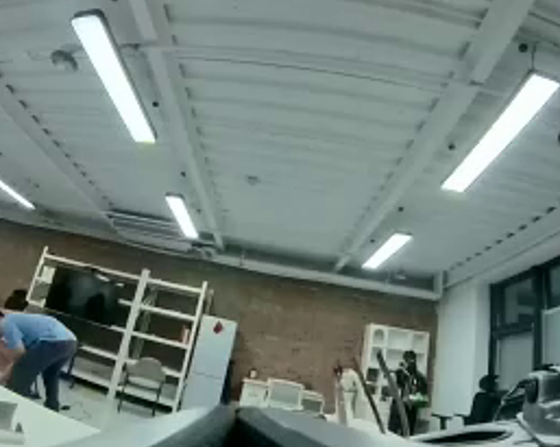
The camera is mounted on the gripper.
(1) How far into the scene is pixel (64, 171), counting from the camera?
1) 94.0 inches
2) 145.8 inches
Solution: 2)
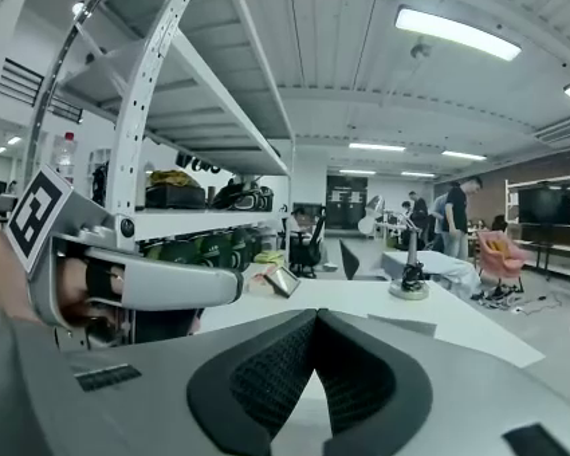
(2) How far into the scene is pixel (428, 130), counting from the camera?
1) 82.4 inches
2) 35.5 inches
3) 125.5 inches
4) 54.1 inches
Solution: 3)
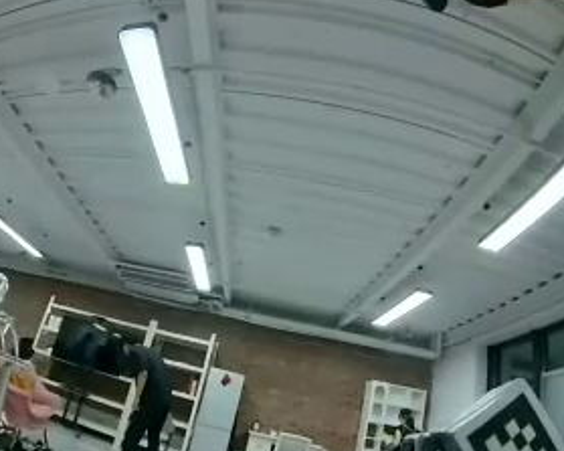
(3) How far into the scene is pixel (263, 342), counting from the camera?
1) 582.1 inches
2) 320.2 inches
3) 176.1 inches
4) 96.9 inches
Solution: 3)
